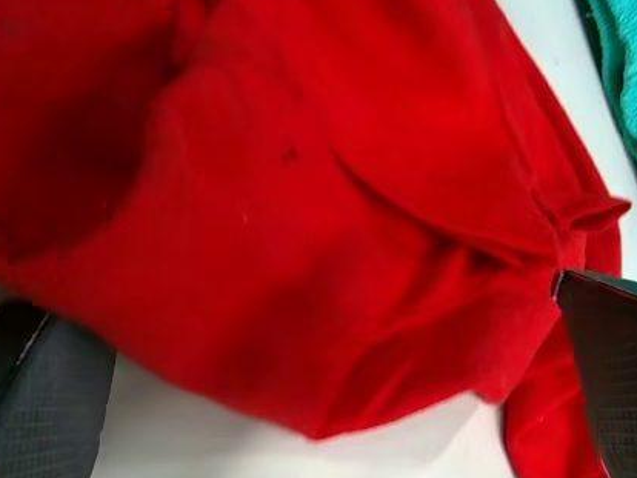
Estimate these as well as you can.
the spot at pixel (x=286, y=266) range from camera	0.112m.
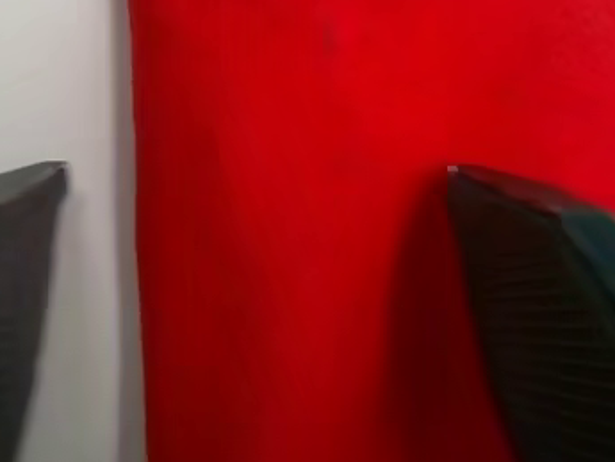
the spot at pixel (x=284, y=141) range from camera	0.101m.
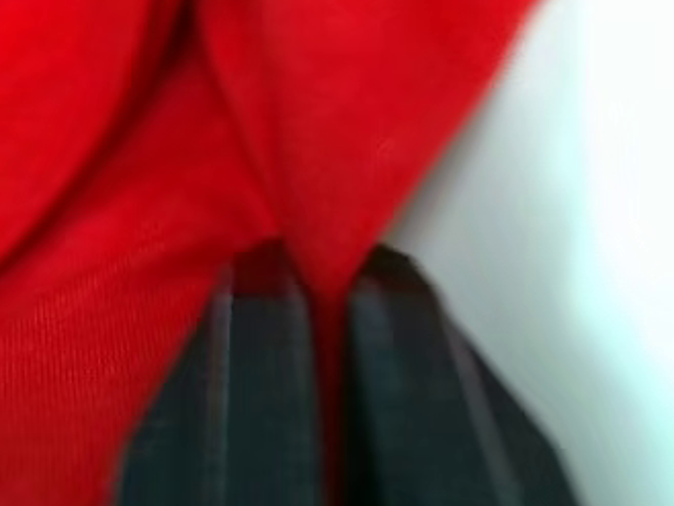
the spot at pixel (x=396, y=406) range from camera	0.068m.
